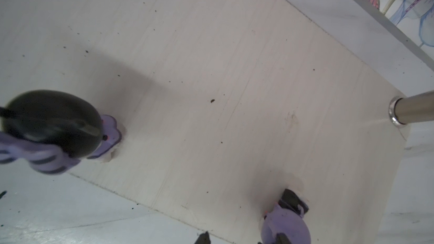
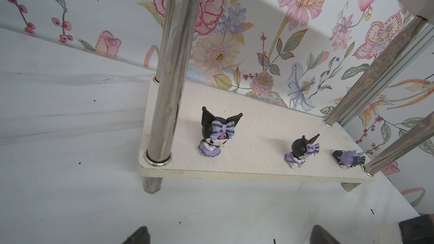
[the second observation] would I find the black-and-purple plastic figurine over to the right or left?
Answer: right
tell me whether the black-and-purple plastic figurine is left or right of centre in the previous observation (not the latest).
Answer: left
